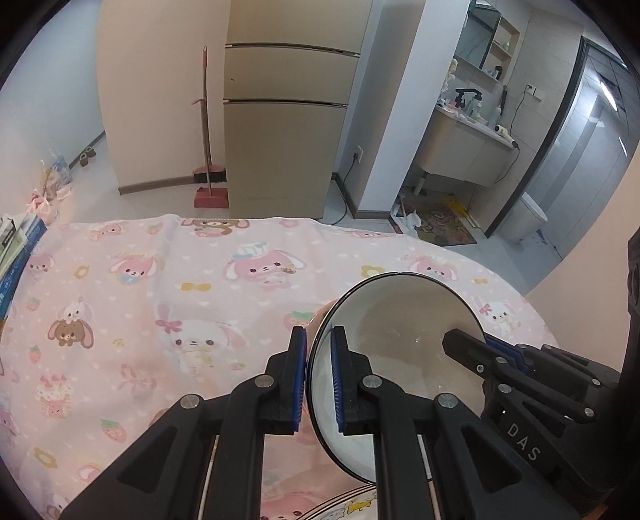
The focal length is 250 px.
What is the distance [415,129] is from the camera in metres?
1.068

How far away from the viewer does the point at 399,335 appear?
0.467 ft

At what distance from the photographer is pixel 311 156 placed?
105.1cm

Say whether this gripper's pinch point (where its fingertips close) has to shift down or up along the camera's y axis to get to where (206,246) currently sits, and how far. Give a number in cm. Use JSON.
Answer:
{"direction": "up", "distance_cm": 6.4}

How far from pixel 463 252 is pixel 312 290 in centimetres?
165.2

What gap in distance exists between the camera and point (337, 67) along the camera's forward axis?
28.38 inches

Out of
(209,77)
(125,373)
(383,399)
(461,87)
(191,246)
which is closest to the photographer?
(383,399)

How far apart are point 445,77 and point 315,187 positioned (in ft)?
3.025

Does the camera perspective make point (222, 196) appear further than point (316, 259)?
Yes

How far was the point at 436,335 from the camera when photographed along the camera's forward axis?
142 millimetres

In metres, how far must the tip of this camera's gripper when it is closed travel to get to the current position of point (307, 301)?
0.133

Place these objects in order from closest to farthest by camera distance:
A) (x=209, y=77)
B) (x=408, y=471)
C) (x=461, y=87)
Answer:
(x=408, y=471) < (x=209, y=77) < (x=461, y=87)

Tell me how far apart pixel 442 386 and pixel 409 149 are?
1.334 m

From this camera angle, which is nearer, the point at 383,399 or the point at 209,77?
the point at 383,399

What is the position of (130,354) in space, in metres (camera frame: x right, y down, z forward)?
(-0.190, 0.084, 0.181)

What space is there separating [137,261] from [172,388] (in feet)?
0.551

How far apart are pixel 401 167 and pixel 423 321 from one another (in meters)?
1.347

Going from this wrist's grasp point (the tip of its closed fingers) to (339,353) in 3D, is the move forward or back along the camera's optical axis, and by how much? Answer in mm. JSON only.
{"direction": "back", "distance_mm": 37}

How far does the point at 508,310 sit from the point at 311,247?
0.331 metres

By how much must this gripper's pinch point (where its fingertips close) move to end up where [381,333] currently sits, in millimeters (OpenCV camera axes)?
(37, 3, 8)

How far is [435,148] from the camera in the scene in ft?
3.908

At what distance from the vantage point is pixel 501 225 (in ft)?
5.971

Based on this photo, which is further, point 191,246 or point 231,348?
point 191,246

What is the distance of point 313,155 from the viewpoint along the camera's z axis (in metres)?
1.046

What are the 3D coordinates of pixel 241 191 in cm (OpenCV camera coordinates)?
(-38.3, -38.7, 112.1)

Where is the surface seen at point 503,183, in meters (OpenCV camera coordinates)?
(1.476, -0.694, 1.474)

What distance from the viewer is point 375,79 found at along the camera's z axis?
1046mm
